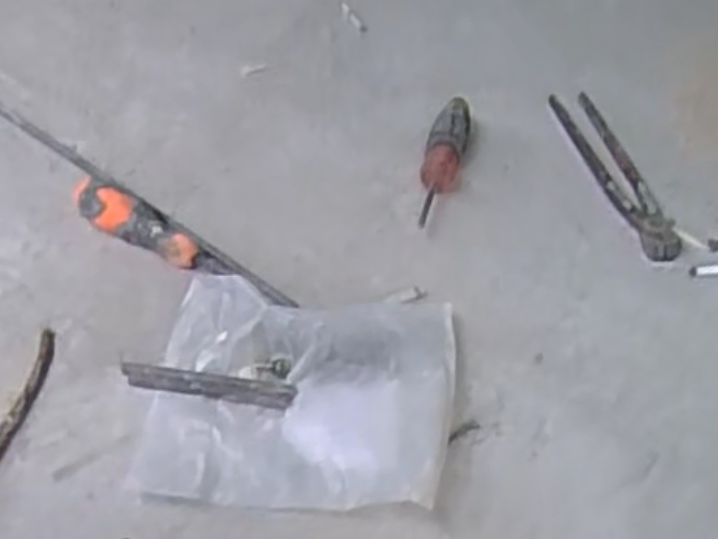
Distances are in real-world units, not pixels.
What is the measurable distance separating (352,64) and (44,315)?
0.401 meters

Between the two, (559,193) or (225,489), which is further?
(559,193)

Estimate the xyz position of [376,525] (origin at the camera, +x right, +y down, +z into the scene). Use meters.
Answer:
(0.010, 0.155, 0.608)

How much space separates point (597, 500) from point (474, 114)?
15.73 inches

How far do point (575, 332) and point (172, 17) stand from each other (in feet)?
1.890

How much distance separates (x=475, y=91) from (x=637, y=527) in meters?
0.459

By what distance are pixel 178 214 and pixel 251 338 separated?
0.530ft

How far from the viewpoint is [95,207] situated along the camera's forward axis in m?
0.775

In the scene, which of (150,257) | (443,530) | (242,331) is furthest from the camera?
(150,257)

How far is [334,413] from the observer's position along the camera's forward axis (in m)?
0.657

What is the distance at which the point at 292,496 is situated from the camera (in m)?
0.616

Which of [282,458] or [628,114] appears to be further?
[628,114]

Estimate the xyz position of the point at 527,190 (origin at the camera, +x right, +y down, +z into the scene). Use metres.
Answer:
(0.140, -0.066, 0.829)

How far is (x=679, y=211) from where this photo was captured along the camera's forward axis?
0.806 meters

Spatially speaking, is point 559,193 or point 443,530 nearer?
point 443,530

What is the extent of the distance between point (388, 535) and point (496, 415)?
0.382 feet

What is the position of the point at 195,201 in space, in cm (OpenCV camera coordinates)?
(-13.1, -5.4, 80.4)

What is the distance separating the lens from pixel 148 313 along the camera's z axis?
737 millimetres

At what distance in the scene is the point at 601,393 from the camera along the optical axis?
68.2cm

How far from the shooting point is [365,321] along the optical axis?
69.9cm

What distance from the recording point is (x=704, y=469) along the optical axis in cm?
63.7

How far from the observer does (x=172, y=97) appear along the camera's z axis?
2.969 ft

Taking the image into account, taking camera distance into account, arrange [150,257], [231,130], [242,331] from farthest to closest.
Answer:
1. [231,130]
2. [150,257]
3. [242,331]
